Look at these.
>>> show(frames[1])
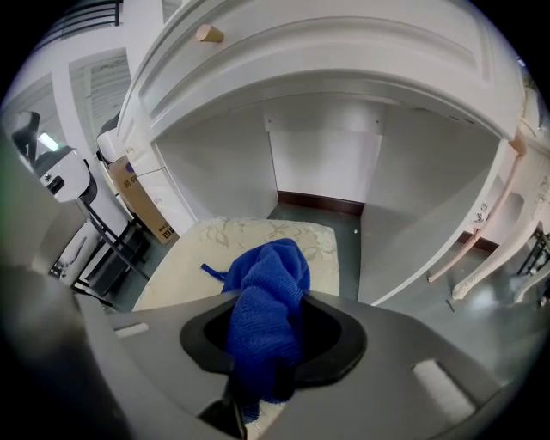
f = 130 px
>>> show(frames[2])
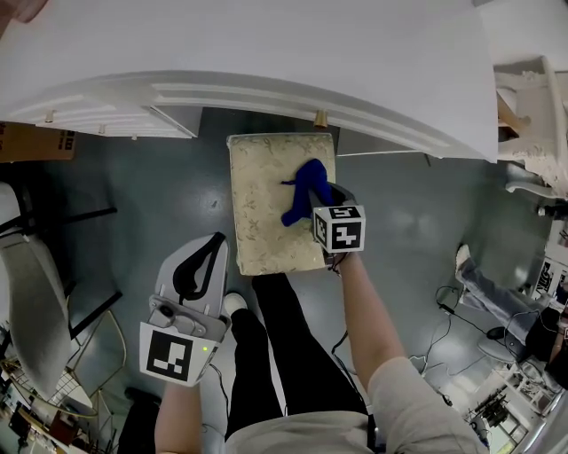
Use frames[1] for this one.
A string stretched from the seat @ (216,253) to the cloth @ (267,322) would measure 5.1 inches.
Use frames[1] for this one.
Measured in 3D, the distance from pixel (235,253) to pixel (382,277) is 15.5 inches.
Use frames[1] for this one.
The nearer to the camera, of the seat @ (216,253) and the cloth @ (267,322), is the cloth.
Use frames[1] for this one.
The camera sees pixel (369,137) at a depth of 17.8 inches.
